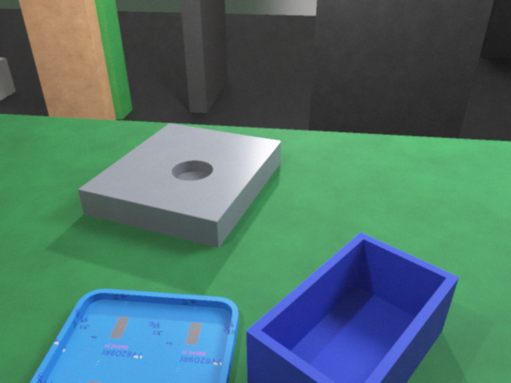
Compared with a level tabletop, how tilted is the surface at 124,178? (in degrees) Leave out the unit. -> 0
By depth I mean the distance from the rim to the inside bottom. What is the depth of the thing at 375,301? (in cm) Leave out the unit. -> 5.2
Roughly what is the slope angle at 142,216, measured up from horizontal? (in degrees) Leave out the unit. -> 90
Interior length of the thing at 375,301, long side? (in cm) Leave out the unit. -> 12.7
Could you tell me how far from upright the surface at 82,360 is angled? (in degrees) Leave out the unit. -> 90
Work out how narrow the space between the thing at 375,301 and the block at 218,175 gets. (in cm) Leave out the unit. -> 12.8
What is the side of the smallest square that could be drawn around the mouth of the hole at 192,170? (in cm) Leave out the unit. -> 4.8
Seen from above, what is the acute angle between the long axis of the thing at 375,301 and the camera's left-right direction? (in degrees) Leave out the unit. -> 48
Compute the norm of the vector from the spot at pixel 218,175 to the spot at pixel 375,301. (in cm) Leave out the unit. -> 22.3
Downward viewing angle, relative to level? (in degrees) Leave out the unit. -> 32
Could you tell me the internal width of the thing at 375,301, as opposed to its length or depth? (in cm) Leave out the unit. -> 6.9
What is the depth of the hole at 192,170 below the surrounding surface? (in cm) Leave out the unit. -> 1.5
